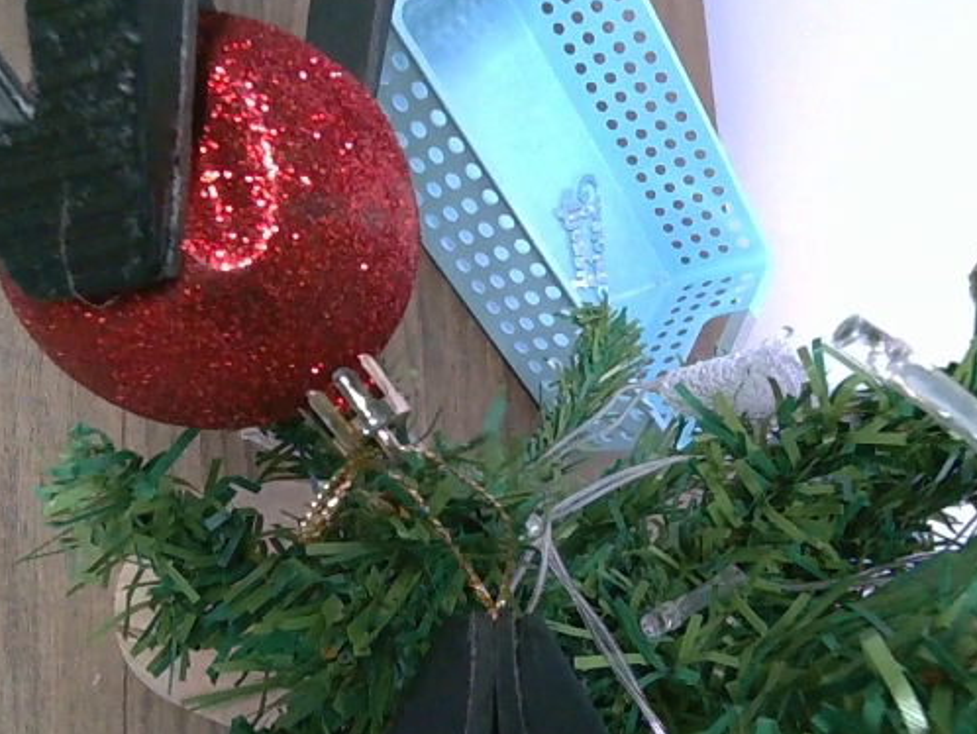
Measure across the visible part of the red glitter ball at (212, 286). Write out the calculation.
Actual span ≈ 4.5 cm
Endpoints: (122, 407), (362, 89)
Apparent span = sqrt((362 - 122)^2 + (407 - 89)^2) = 398 px
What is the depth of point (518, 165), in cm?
49.9
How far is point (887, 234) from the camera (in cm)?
62.5
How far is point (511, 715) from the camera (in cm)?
6.9
